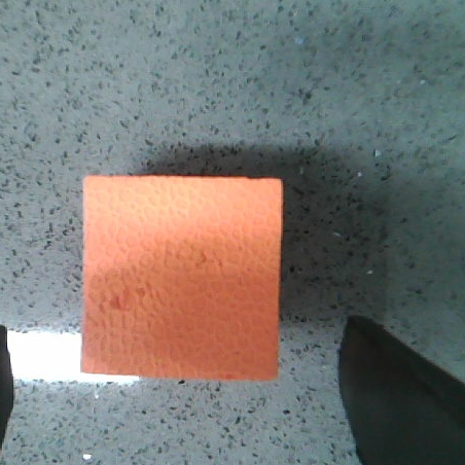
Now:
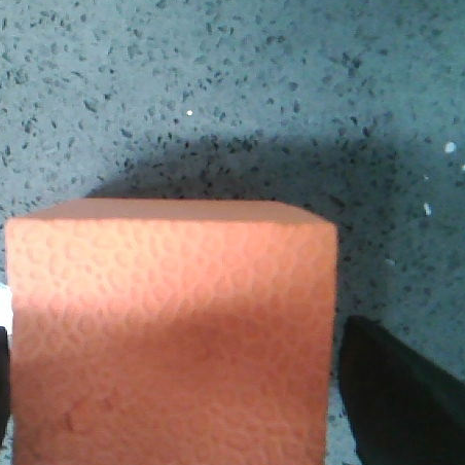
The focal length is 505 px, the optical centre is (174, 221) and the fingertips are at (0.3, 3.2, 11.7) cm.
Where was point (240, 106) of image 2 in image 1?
[228, 124]
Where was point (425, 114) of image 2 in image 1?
[357, 130]
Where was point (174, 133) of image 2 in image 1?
[182, 142]
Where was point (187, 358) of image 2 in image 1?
[192, 262]
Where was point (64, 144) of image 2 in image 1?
[105, 150]
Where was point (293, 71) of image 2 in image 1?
[265, 101]
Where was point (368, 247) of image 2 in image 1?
[321, 223]
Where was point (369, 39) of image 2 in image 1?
[317, 80]
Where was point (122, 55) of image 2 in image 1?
[147, 90]
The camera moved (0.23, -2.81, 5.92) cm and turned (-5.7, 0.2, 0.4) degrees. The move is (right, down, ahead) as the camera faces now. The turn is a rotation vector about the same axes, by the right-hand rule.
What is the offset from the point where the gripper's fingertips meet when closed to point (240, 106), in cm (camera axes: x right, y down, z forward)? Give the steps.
In image 1: (228, 124)
Lens distortion: small
With the camera's turn undone = (228, 124) rotated by (5.7, -0.2, -0.4) degrees = (227, 70)
Disparity in y = 70 − 106 = -36 px
Pixels from centre = 70 − 221 = -151 px
Depth = (focal length × move down − pixels from centre × move ahead) / disparity = (505 × (-2.81) − (-151) × 5.92) / (-36) = (-1419.05 − (-893.92)) / (-36) = -525.13 / (-36) = 14.6 cm
Right of the camera = (x − centre x) × depth / focal length = (240 − 174) × 14.6 / 505 = 1.9 cm
Down from the camera = (y − centre y) × depth / focal length = (106 − 221) × 14.6 / 505 = -3.3 cm
Offset = (right, down, depth) − fingertips = (1.9, -3.3, 14.6) − (0.3, 3.2, 11.7) = (1.6, -6.5, 2.9) cm
Would closing now pinch that exact spot? no
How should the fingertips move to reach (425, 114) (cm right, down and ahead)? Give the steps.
In image 1: (357, 130)
Lens distortion: small
With the camera's turn undone = (357, 130) rotated by (5.7, -0.2, -0.4) degrees = (358, 76)
Disparity in x = 358 − 425 = -67 px
Pixels from centre = 358 − 174 = 184 px
Depth = (focal length × move right − pixels from centre × move ahead) / disparity = (505 × 0.23 − 184 × 5.92) / (-67) = (116.15 − 1089.28) / (-67) = -973.13 / (-67) = 14.5 cm
Right of the camera = (x − centre x) × depth / focal length = (425 − 174) × 14.5 / 505 = 7.2 cm
Down from the camera = (y − centre y) × depth / focal length = (114 − 221) × 14.5 / 505 = -3.1 cm
Offset = (right, down, depth) − fingertips = (7.2, -3.1, 14.5) − (0.3, 3.2, 11.7) = (6.9, -6.3, 2.8) cm
Would closing now pinch that exact spot? no
